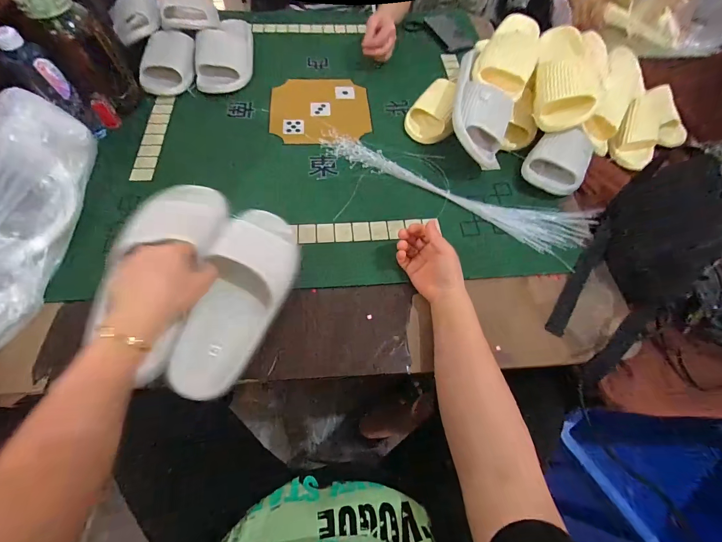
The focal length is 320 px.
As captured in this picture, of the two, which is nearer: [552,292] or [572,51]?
[552,292]

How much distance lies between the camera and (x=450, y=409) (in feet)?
1.276

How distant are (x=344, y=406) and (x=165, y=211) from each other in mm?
672

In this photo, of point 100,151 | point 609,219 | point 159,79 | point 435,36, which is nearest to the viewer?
point 609,219

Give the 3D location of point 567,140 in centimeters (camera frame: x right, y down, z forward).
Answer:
(38.5, -24.3, 59.8)

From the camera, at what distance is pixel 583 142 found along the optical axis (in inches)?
23.32

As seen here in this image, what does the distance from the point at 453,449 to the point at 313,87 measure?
768 mm

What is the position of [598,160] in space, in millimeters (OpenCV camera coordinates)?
(492, -229, 665)

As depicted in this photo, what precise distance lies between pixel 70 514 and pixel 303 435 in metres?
0.629

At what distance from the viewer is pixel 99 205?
549 mm

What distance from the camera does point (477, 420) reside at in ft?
1.190

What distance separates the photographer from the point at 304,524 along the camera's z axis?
370mm

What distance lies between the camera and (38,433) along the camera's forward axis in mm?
261

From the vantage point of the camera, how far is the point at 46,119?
50.5cm

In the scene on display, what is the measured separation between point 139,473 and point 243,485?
0.142 meters

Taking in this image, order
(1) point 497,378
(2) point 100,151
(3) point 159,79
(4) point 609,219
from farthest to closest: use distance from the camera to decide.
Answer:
1. (3) point 159,79
2. (2) point 100,151
3. (4) point 609,219
4. (1) point 497,378

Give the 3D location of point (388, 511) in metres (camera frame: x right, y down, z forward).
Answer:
(0.034, 0.298, 0.398)

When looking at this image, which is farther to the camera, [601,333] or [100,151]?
[100,151]

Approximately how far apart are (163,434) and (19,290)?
28.2cm

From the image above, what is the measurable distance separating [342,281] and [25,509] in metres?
0.380

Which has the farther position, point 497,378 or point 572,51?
point 572,51

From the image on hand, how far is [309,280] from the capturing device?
493 millimetres

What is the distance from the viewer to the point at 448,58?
80.0cm
